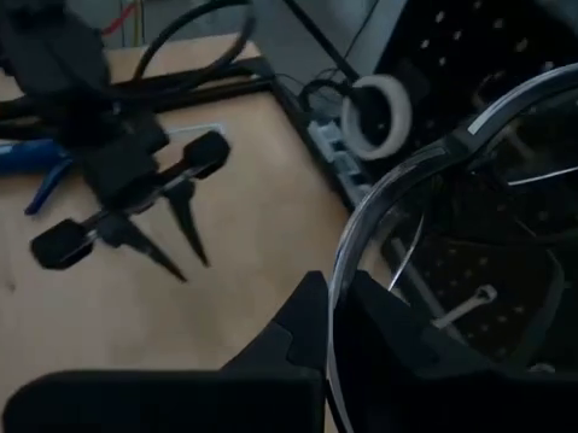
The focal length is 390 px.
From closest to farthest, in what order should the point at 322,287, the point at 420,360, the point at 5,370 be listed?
1. the point at 420,360
2. the point at 322,287
3. the point at 5,370

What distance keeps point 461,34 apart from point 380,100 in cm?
11.7

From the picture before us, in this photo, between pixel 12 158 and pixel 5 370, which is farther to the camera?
pixel 12 158

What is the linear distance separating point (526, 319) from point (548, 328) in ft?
0.079

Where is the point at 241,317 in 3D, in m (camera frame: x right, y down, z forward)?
(-0.063, 0.135, 0.527)

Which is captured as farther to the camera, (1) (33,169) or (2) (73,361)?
(1) (33,169)

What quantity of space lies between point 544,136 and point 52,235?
0.433m

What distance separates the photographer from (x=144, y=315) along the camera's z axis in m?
0.508

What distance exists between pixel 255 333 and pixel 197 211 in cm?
20.6

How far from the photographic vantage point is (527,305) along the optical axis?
41.1 centimetres

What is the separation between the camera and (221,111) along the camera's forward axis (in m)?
0.722

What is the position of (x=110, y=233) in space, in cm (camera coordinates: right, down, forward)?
(-14.8, 1.4, 32.9)

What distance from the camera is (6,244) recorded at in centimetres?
52.8

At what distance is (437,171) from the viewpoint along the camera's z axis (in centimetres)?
10.6

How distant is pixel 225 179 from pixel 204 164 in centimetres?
27.0

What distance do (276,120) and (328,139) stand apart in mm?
190

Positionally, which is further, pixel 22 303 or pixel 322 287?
pixel 22 303

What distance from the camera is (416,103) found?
458 millimetres

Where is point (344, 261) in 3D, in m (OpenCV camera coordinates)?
(0.014, 0.011, 0.101)

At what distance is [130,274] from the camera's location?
1.754ft

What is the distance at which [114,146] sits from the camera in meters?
0.343

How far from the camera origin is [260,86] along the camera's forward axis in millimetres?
758

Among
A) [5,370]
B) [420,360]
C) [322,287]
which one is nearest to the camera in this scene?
[420,360]
